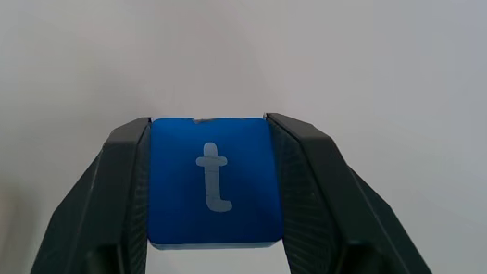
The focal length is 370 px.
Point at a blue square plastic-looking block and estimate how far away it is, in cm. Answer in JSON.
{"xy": [215, 194], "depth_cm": 9.0}
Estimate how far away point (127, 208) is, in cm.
6.3
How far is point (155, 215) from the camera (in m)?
0.087
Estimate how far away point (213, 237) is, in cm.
8.4
